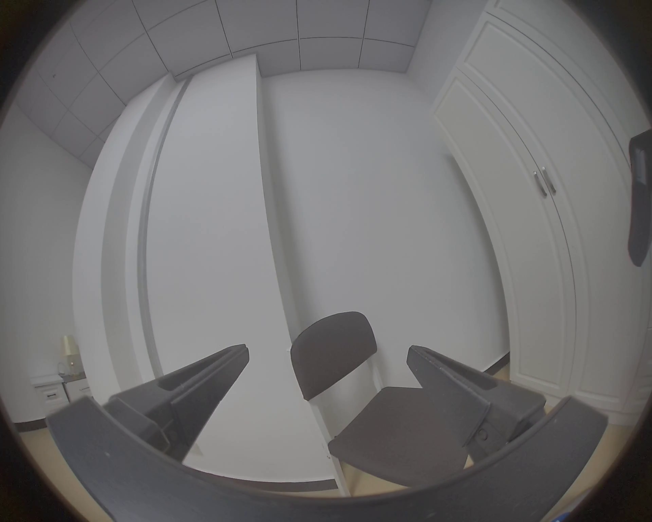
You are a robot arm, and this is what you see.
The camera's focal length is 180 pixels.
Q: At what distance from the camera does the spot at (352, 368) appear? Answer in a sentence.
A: The spot at (352, 368) is at a depth of 53.5 cm.
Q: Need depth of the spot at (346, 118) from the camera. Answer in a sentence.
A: The estimated depth of the spot at (346, 118) from the camera is 103.6 cm.
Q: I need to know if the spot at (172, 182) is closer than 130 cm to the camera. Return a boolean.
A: True
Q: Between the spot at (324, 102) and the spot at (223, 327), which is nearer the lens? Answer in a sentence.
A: Of the two, the spot at (223, 327) and the spot at (324, 102), the one nearest the camera is the spot at (223, 327).
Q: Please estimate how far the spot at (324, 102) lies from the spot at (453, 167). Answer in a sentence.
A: The vector from the spot at (324, 102) to the spot at (453, 167) has a length of 108.4 cm.
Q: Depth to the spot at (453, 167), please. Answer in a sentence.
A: The spot at (453, 167) lies at roughly 100.8 cm from the camera.
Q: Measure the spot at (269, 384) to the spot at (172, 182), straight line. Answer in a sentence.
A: From the spot at (269, 384) to the spot at (172, 182) it is 93.4 cm.
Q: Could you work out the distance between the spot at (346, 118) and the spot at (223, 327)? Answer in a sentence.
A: The 3D distance between the spot at (346, 118) and the spot at (223, 327) comes to 143.6 cm.
